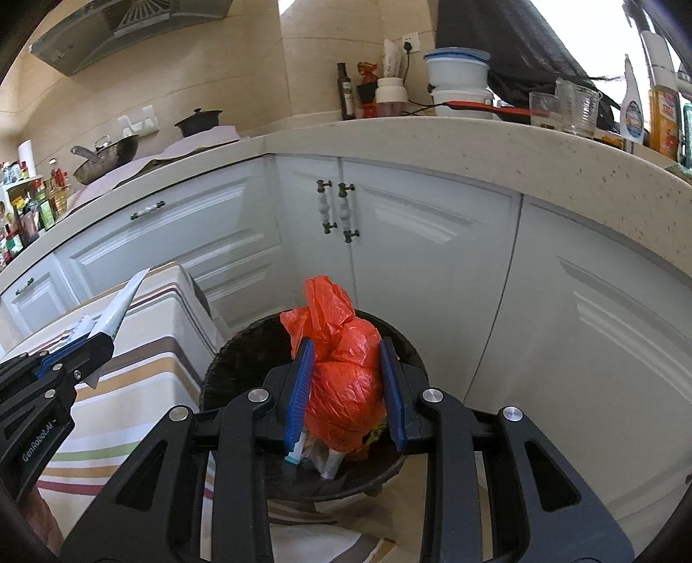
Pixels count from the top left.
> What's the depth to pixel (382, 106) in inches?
29.8in or so.
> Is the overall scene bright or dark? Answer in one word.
Bright
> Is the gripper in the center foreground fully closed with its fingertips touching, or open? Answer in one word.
Open
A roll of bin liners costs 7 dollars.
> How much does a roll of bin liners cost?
7 dollars
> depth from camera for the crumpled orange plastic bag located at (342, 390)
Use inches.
The camera is 3.9in from the crumpled orange plastic bag located at (342, 390).
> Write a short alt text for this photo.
A robot gripper holds a crumpled red-orange plastic bag over a black bin in a kitchen with white cabinets.
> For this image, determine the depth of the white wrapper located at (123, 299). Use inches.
13.6in or so.
